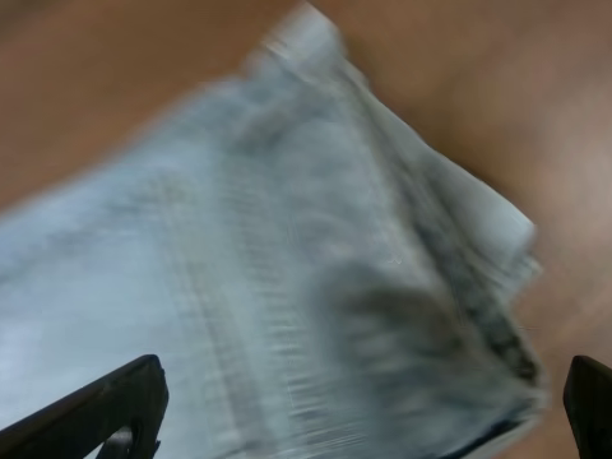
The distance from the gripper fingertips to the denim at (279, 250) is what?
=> Around 15.3 cm
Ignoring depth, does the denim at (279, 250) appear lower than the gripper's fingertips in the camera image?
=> No
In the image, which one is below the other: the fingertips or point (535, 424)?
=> Point (535, 424)
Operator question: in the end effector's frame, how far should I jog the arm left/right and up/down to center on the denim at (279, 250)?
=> Left 5.1 cm, then down 4.3 cm
